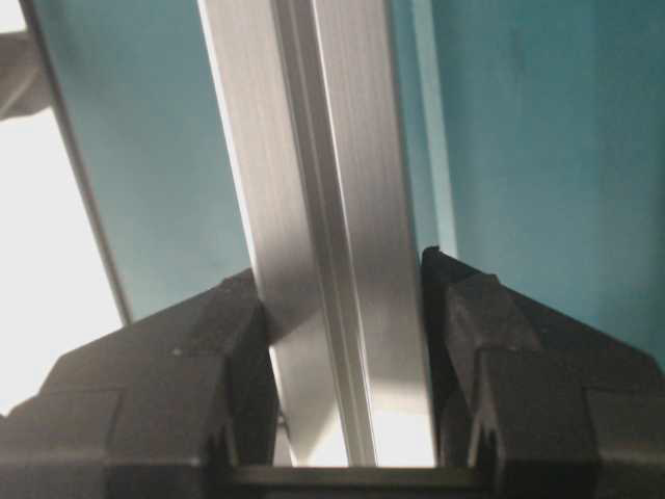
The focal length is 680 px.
the spot at pixel (365, 333)–the rail @ (322, 239) distance (cm) ... 1.9
measured depth of the spot at pixel (33, 242) (cm) ... 55.7
depth to the spot at pixel (581, 45) (cm) ... 44.5
depth margin the spot at pixel (55, 201) over the spot at pixel (365, 333) (cm) ... 41.4
depth to the spot at pixel (380, 79) (cm) ... 10.8
the spot at pixel (154, 213) camera depth (cm) ... 52.8
